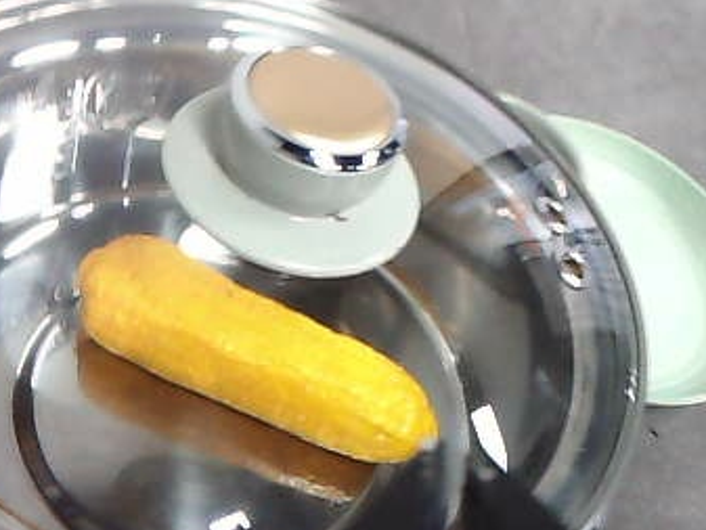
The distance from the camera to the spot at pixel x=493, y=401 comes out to 34.6 centimeters.
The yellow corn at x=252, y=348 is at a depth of 31.3 centimeters.
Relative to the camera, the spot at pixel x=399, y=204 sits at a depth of 25.5 centimeters.
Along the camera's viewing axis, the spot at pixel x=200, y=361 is 31.5 centimeters out.
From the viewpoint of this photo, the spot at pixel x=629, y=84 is 64.8 centimeters away.
